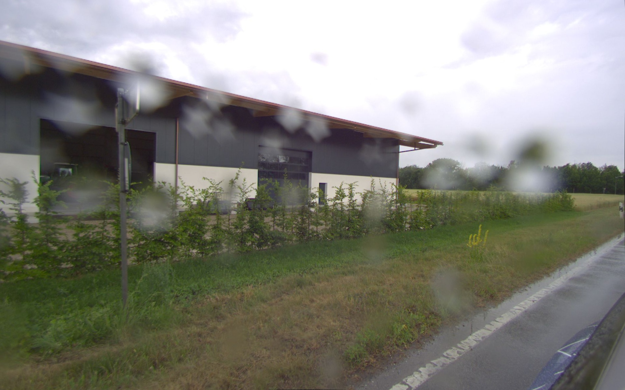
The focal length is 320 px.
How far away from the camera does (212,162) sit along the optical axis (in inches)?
959

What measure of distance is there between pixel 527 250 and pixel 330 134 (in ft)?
85.0

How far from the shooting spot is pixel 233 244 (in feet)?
25.1

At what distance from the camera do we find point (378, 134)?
1340 inches

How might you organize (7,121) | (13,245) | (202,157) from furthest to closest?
1. (202,157)
2. (7,121)
3. (13,245)

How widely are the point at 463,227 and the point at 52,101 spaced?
2242 centimetres

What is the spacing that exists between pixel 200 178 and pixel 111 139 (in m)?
22.4

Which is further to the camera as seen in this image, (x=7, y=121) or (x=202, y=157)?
(x=202, y=157)

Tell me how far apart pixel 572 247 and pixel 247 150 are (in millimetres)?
21940

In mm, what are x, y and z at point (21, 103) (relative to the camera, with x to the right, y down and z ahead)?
(-15323, -4526, 17299)

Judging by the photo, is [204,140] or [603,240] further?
[204,140]

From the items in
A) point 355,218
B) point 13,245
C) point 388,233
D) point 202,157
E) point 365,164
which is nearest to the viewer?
point 13,245

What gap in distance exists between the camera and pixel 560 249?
7.54 meters

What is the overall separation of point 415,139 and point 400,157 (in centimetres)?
314

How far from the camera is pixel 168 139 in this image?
876 inches

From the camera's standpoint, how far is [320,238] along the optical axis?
9.44 metres

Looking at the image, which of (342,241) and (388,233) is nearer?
(342,241)

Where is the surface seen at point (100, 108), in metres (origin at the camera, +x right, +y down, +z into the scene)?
(-12.60, -4.86, 19.62)

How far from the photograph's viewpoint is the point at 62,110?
1840cm

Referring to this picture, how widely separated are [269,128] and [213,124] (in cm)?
506

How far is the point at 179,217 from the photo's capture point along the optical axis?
6.92 meters

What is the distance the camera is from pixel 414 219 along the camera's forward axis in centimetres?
1314

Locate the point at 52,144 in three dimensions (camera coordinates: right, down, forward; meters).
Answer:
(-27.96, -4.92, 35.29)
